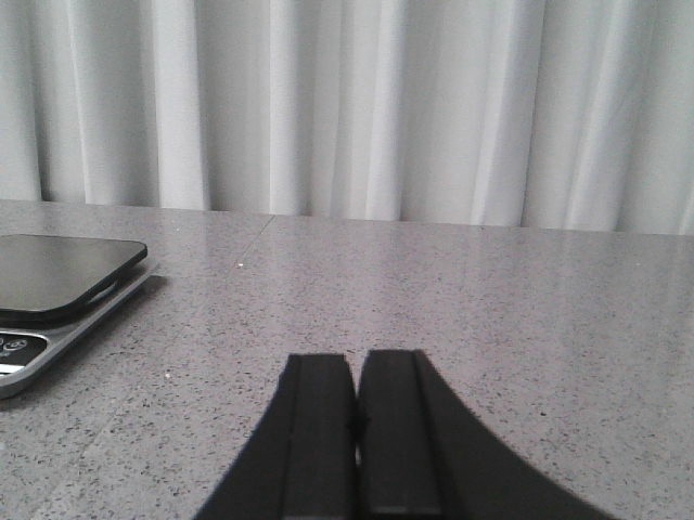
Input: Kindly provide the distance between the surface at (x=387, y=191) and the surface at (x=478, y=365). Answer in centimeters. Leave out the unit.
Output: 38.5
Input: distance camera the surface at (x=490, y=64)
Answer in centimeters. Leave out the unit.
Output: 65.9
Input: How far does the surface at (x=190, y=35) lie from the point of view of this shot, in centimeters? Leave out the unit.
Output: 66.1
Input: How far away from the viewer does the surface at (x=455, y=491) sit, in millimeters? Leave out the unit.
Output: 67
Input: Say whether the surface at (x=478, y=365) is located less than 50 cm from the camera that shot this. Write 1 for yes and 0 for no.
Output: 1
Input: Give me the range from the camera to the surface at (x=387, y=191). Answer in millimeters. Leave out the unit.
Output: 713
